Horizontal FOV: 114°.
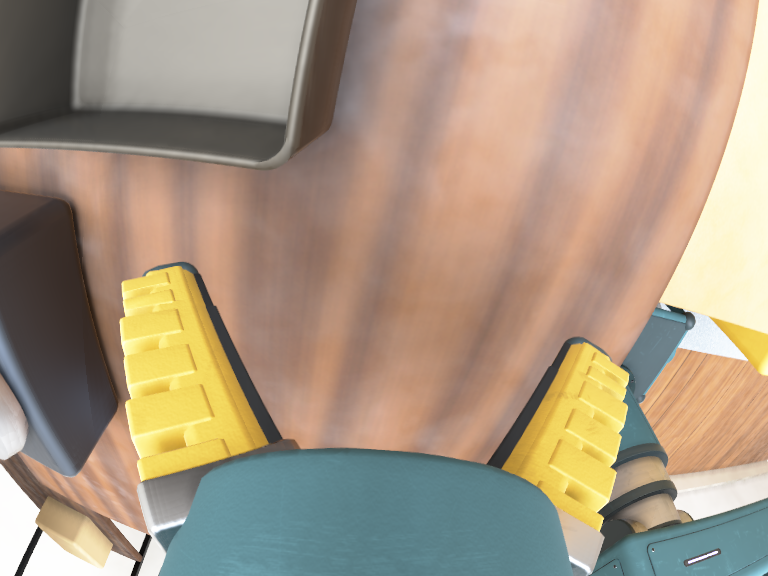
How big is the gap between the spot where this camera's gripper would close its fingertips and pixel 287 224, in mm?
71

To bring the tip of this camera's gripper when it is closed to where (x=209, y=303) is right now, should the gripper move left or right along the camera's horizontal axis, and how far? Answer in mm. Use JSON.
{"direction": "left", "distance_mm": 44}

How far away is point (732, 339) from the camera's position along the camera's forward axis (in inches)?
28.13

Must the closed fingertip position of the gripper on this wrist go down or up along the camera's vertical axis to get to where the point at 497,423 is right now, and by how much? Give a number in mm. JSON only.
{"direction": "down", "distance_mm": 65}

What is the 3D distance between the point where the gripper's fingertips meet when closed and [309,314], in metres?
0.07

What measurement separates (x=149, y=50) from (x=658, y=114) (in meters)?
0.21

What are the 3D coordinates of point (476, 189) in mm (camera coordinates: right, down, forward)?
(37, -39, 146)

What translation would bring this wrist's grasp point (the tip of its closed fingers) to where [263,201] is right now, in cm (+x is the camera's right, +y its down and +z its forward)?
(-4.9, -5.3, 3.4)

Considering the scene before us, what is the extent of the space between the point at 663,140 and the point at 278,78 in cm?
16.2

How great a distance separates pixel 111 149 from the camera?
0.08m

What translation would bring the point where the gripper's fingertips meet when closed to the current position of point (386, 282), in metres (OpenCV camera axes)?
(0.002, -0.019, 0.052)

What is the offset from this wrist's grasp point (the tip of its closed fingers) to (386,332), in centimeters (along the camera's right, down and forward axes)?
(0.2, 0.4, 6.6)

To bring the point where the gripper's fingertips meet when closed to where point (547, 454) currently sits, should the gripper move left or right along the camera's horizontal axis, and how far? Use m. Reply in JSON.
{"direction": "right", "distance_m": 0.034}

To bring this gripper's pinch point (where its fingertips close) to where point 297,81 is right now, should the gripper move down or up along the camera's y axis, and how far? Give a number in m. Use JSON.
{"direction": "up", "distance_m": 0.062}

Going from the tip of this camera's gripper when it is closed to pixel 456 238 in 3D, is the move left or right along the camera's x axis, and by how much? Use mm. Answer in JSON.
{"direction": "right", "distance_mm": 31}

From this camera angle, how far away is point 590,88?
0.12 metres

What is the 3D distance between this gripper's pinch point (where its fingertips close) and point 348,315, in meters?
0.06

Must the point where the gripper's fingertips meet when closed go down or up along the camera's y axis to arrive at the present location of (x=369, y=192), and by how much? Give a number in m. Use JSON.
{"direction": "up", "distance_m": 0.055}

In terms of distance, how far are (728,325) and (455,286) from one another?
1.06 m

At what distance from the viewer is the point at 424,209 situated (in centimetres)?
15.1
